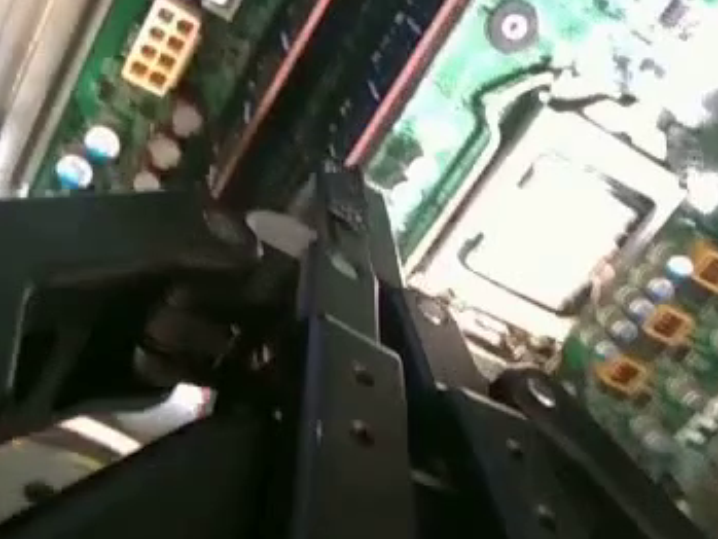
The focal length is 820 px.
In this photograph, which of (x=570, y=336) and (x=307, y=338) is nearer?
(x=307, y=338)

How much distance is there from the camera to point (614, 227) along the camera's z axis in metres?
0.21

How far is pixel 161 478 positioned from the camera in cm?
7.4

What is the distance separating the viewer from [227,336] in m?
0.11

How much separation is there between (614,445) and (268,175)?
9.2 centimetres

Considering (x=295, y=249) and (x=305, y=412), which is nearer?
(x=305, y=412)

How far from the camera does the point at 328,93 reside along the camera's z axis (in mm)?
172

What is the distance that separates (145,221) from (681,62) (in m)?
0.14

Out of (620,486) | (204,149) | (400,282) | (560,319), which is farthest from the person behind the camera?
(560,319)

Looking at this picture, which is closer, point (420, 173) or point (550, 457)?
point (550, 457)

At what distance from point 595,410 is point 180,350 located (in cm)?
16.6

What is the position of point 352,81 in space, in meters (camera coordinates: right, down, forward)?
(-0.001, -0.039, 0.169)

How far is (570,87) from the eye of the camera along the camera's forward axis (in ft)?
0.63

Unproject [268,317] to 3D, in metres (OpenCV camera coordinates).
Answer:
(-0.013, 0.007, 0.112)

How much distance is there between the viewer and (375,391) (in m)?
0.09

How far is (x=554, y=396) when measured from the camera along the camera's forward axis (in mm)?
120

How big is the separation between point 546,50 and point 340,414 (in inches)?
5.16

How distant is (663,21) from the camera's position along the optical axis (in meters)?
0.19

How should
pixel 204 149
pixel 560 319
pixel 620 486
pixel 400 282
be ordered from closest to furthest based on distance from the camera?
pixel 620 486, pixel 400 282, pixel 204 149, pixel 560 319

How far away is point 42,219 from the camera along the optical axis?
0.09m

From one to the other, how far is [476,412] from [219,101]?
0.340 ft

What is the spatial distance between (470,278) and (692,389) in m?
0.08

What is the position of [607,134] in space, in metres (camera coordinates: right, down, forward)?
(0.059, -0.032, 0.198)
